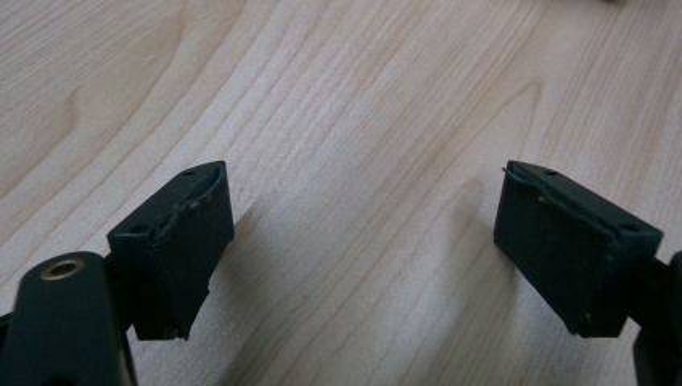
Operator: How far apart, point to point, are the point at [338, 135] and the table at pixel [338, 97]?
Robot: Approximately 0.6 in.
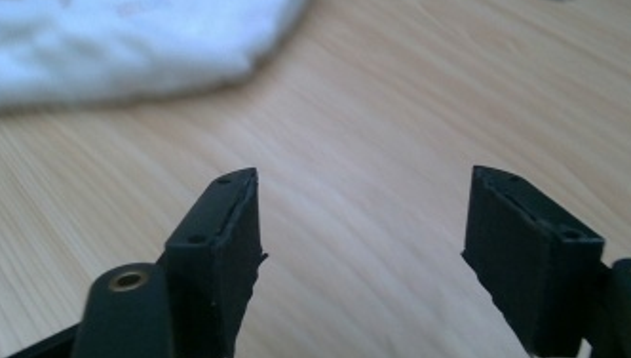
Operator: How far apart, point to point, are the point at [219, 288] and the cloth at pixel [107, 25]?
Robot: Approximately 8.1 in.
